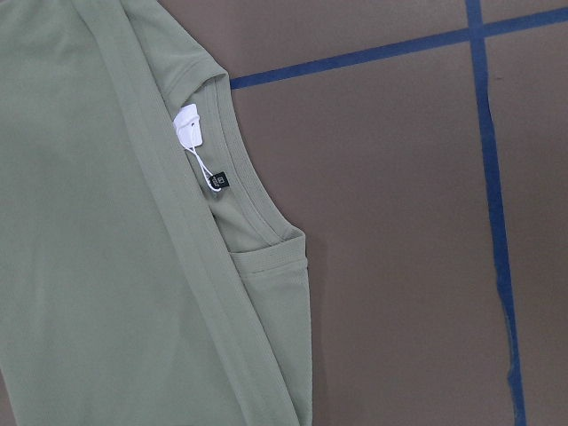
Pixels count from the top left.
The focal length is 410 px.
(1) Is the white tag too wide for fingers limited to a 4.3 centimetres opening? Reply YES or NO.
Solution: NO.
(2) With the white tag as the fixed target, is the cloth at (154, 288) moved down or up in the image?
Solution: Up.
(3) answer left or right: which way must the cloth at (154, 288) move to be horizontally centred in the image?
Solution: Right.
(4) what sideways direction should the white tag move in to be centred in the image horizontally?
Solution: Right.
